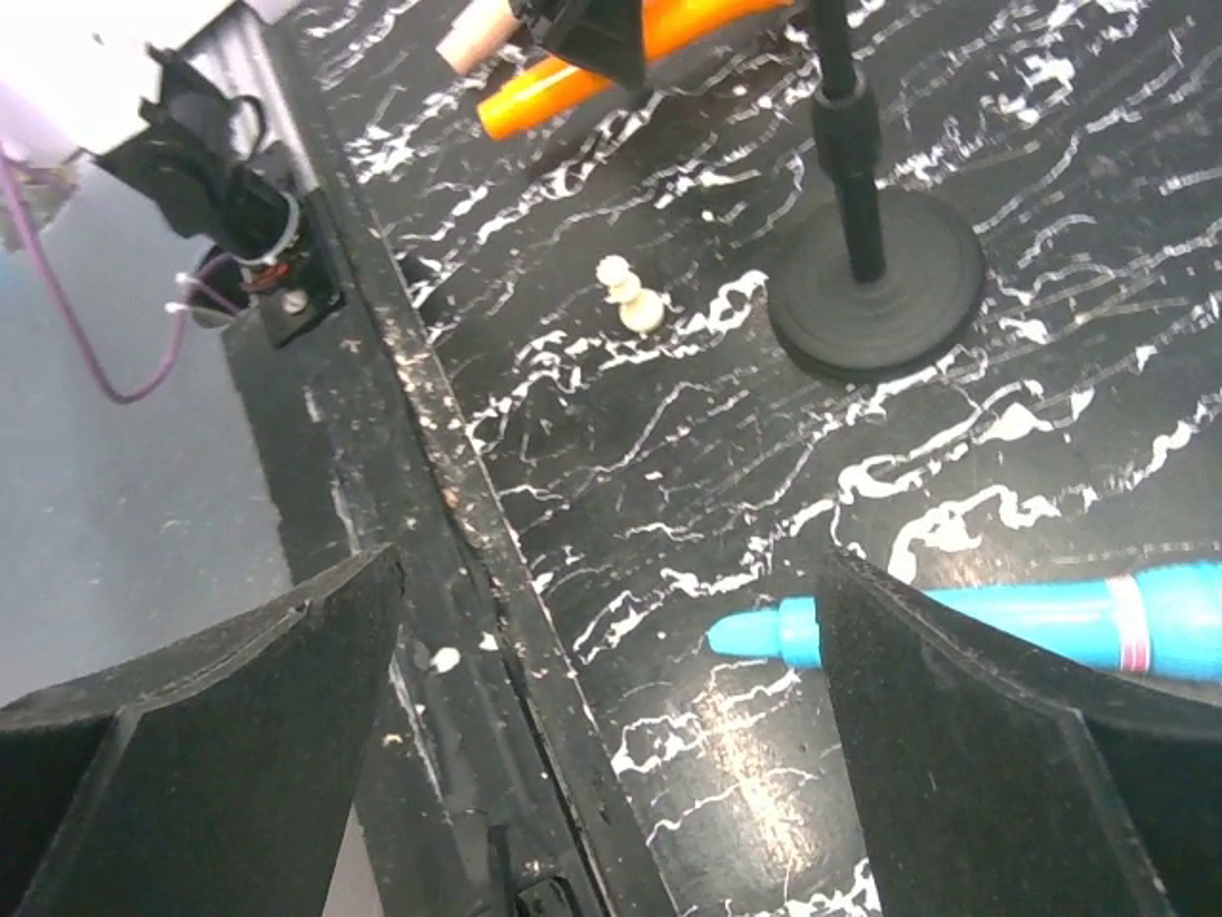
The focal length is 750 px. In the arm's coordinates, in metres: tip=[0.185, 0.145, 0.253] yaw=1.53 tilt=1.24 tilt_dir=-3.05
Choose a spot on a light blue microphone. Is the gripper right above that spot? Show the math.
Light blue microphone: at (1032, 621)
Spot straight below the gripper: (782, 663)
Error right in the picture ≈ 0.103 m
Error up in the picture ≈ 0.011 m
Picture right, in the arm's axes = (cos(yaw), sin(yaw)) = (cos(1.53), sin(1.53)) = (0.041, 0.999)
Picture up, in the arm's axes = (-sin(yaw), cos(yaw)) = (-0.999, 0.041)
Move = error right × picture right + error up × picture up = 0.103 × (0.041, 0.999) + 0.011 × (-0.999, 0.041) = (-0.007, 0.103) m
Goal = tip + move = (0.185, 0.145) + (-0.007, 0.103) = (0.178, 0.248) m
Length of the move = √((-0.007)² + 0.103²) = 0.103 m
Lined up (within 0.02 m)? 0.103 ≥ 0.02, so no
